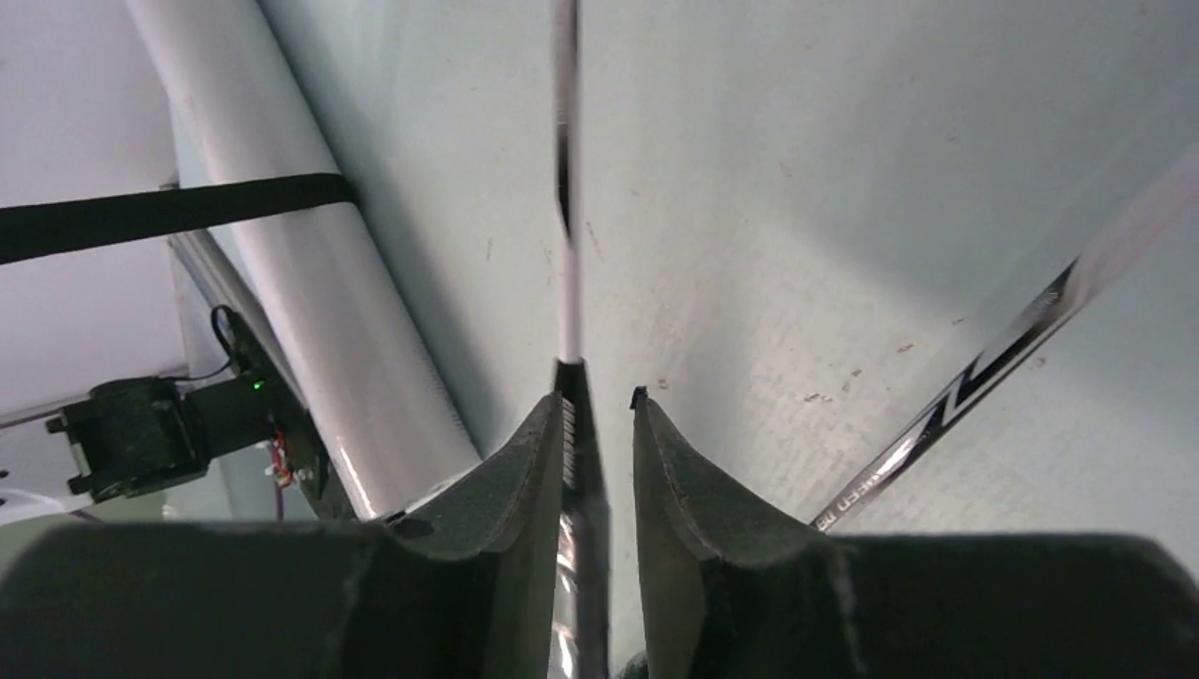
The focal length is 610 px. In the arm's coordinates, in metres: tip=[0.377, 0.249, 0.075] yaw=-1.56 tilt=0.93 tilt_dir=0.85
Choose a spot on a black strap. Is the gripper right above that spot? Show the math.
Black strap: pixel (77, 225)
Spot straight below the gripper: (740, 347)
Error right in the picture: about -0.255 m
Error up in the picture: about 0.025 m
Picture right, in the arm's axes = (cos(yaw), sin(yaw)) = (cos(-1.56), sin(-1.56)) = (0.011, -1.000)
Picture up, in the arm's axes = (-sin(yaw), cos(yaw)) = (1.000, 0.011)
Move = error right * picture right + error up * picture up = -0.255 * (0.011, -1.000) + 0.025 * (1.000, 0.011) = (0.022, 0.255) m
New position = tip + move = (0.377, 0.249) + (0.022, 0.255) = (0.399, 0.504) m
Length of the move = sqrt(0.022^2 + 0.255^2) = 0.256 m
Lined up (within 0.02 m)? 0.256 >= 0.02, so no
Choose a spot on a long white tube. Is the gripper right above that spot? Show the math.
Long white tube: pixel (389, 425)
Spot straight below the gripper: (740, 347)
Error right in the picture: about -0.167 m
Error up in the picture: about -0.073 m
Picture right, in the arm's axes = (cos(yaw), sin(yaw)) = (cos(-1.56), sin(-1.56)) = (0.011, -1.000)
Picture up, in the arm's axes = (-sin(yaw), cos(yaw)) = (1.000, 0.011)
Move = error right * picture right + error up * picture up = -0.167 * (0.011, -1.000) + (-0.073) * (1.000, 0.011) = (-0.075, 0.166) m
New position = tip + move = (0.377, 0.249) + (-0.075, 0.166) = (0.302, 0.415) m
Length of the move = sqrt((-0.075)^2 + 0.166^2) = 0.182 m
Lined up (within 0.02 m)? 0.182 >= 0.02, so no
